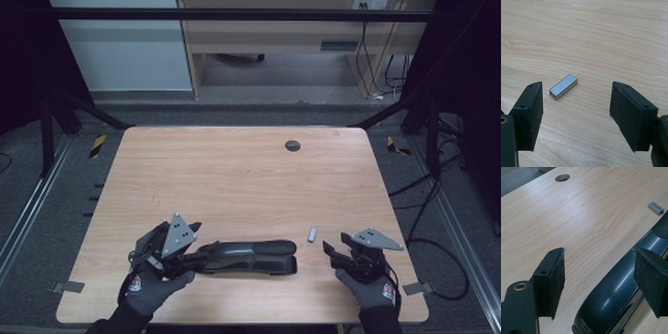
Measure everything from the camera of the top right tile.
<question>I'm about to grab the staple block at (x=563, y=86). How wide is it in millimeters? Number only.</question>
<answer>15</answer>
<question>Tell me the distance from the viewpoint to the staple block at (x=563, y=86). (Unit: millimeters) Number only.</question>
<answer>176</answer>
<question>What's the end-to-end length of the staple block at (x=563, y=86) in millimeters? Number only.</question>
<answer>36</answer>
